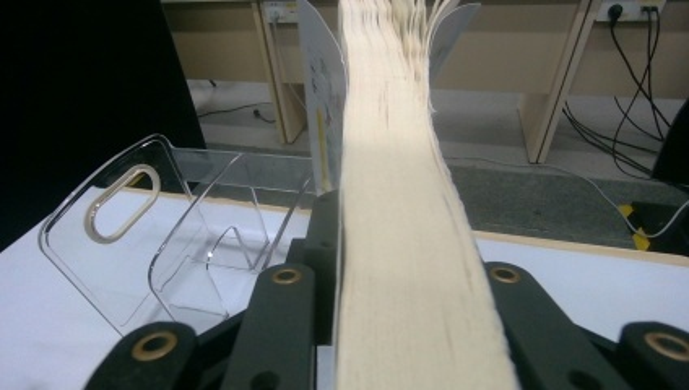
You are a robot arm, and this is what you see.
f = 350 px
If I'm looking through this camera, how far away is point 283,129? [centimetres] 182.2 centimetres
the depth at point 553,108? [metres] 1.410 metres
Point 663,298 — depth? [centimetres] 32.0 centimetres
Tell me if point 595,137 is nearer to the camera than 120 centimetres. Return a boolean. false
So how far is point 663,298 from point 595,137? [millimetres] 1695 millimetres
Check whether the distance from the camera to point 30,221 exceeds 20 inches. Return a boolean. true
